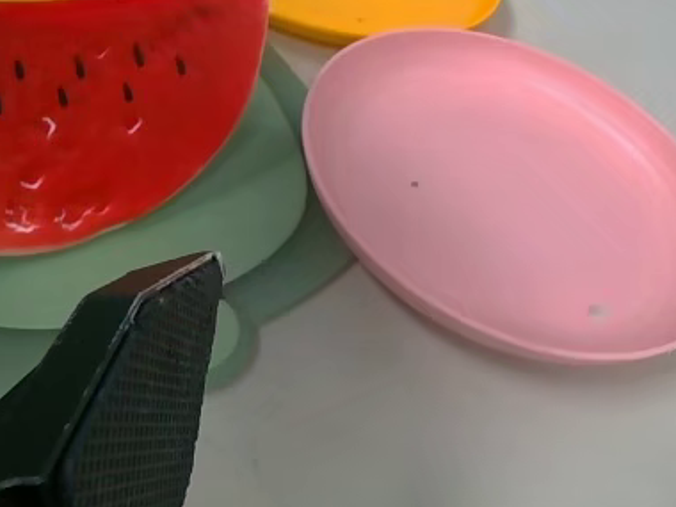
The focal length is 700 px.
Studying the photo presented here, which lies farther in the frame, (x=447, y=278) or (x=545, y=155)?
(x=545, y=155)

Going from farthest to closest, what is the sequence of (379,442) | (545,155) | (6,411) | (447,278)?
(545,155) → (447,278) → (379,442) → (6,411)

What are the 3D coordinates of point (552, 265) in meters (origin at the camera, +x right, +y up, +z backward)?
(0.088, -0.005, -0.282)

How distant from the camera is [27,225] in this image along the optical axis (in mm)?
225

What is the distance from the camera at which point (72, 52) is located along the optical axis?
0.216 m

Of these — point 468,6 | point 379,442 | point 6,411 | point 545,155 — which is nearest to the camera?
point 6,411

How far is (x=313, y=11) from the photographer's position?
0.371 meters

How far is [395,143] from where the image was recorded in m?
0.304

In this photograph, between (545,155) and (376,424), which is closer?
(376,424)

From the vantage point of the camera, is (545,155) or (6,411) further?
(545,155)

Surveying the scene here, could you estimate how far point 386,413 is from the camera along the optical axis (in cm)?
22.8

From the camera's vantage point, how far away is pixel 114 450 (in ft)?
0.223

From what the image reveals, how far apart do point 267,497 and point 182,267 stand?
0.434 ft

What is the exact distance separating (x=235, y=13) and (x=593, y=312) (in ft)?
0.570

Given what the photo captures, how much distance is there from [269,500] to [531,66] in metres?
0.251

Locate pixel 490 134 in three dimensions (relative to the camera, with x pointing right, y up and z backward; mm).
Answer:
(72, 56, -326)

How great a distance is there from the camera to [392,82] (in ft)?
1.068

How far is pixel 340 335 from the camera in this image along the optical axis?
0.243 metres

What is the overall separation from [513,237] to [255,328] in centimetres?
11.6

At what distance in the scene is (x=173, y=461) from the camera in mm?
83

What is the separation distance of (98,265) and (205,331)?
15.9 centimetres

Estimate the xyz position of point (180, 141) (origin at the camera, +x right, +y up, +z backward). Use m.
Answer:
(-0.053, 0.039, -0.243)

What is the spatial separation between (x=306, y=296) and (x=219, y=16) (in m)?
0.101
